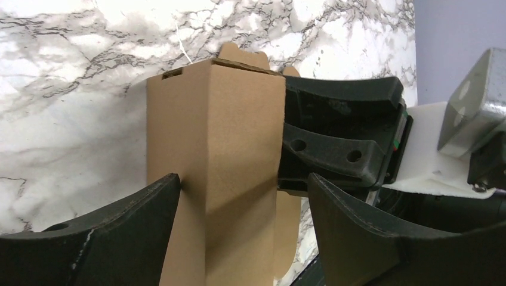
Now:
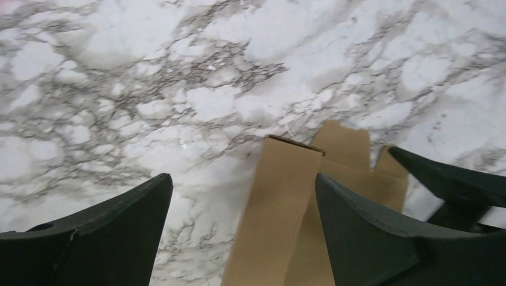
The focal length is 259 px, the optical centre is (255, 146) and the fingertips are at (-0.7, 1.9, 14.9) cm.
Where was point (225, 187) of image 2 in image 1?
[90, 148]
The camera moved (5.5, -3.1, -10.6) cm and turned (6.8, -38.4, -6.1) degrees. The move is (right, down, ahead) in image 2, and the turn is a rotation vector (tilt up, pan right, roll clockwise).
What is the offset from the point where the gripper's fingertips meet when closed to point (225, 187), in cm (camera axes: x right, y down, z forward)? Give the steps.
Same point in image 1: (90, 148)
Lens distortion: small
Corrected for the turn = (90, 148) rotated by (-6.8, 38.4, 6.1) degrees = (280, 171)
Parallax in x = 280 - 225 = 55 px
Pixels from centre = 280 - 255 = 25 px
Depth = (focal length × move right - pixels from centre × move ahead) / parallax = (259 × 5.5 - 25 × (-10.6)) / 55 = (1424.5 - (-265)) / 55 = 1689.5 / 55 = 30.7 cm
Right of the camera = (x - centre x) × depth / focal length = (225 - 255) × 30.7 / 259 = -3.6 cm
Down from the camera = (y - centre y) × depth / focal length = (187 - 146) × 30.7 / 259 = 4.9 cm
Offset = (right, down, depth) - fingertips = (-3.6, 4.9, 30.7) - (-0.7, 1.9, 14.9) = (-2.9, 3.0, 15.8) cm
Between the fingers? no
